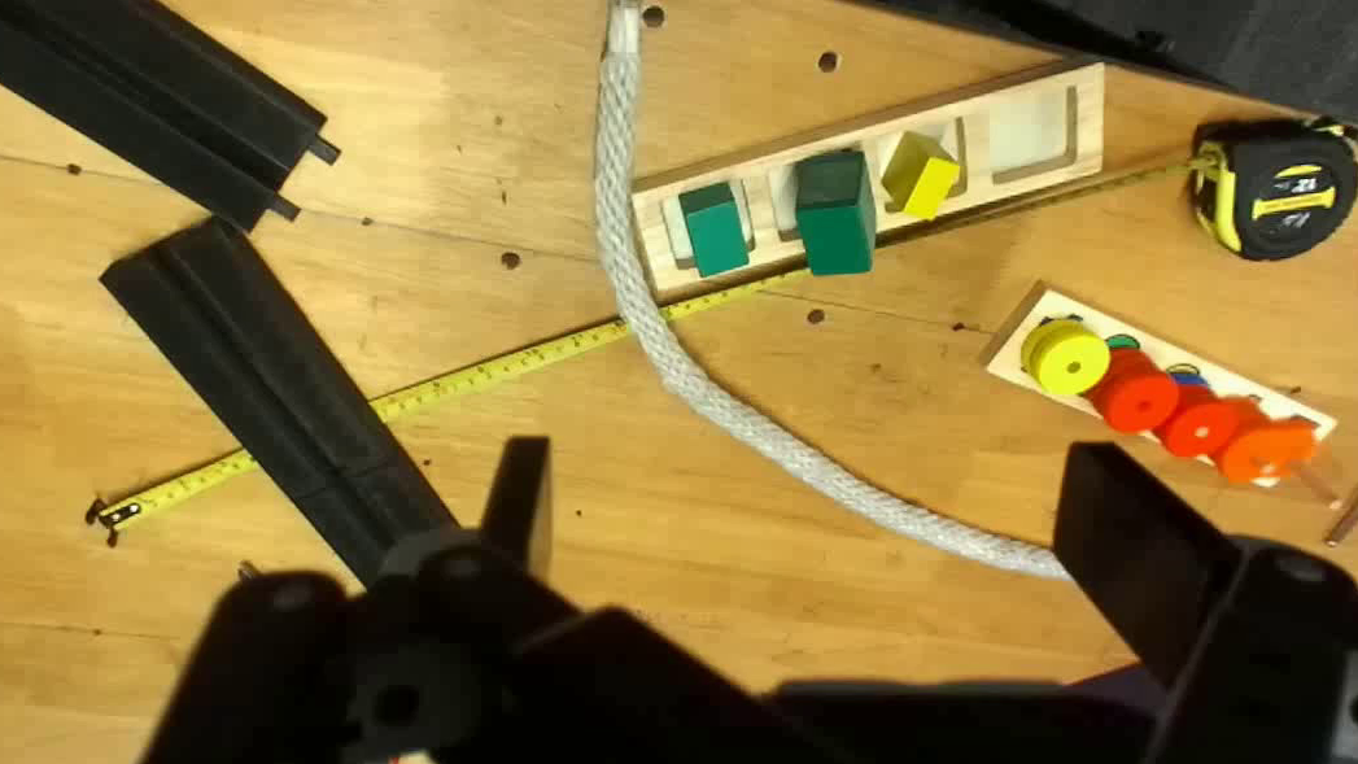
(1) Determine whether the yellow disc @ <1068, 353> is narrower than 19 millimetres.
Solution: No.
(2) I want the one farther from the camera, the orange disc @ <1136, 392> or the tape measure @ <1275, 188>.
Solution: The orange disc.
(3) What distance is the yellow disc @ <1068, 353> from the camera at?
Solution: 48.5 centimetres.
